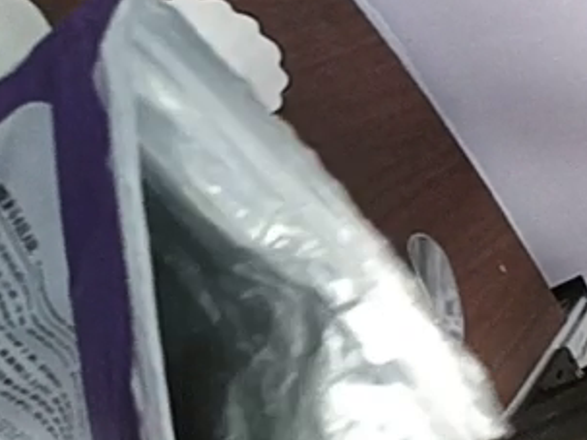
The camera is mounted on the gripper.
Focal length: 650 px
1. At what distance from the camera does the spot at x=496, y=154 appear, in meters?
0.796m, roughly.
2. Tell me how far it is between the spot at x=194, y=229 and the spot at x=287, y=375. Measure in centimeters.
Around 3.4cm.
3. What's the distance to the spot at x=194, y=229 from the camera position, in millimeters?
About 117mm from the camera.
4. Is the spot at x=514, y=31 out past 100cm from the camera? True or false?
False.
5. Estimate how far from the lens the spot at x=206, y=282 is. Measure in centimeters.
Looks like 12.0cm.
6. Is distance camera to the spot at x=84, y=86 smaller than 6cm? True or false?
False.
